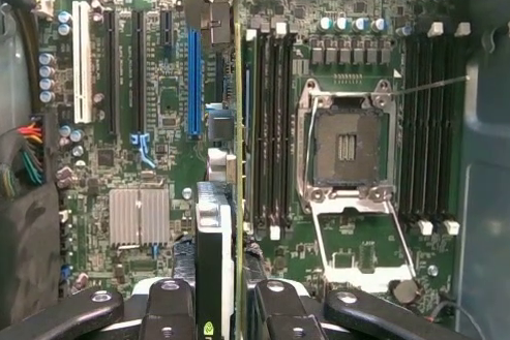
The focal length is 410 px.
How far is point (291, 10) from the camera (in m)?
0.302
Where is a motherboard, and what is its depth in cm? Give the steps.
Pixel: (347, 24)
Opposite edges: (55, 109), (461, 119)
Size in the image = √((461 − 55)² + (119 − 109)²) = 406 px
True size ≈ 30.9 cm
Distance from the camera = focal length × true size / size in the image = 410 × 30.9 / 406 = 31.2 cm
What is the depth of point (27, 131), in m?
0.265
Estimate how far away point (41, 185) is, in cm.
26.8
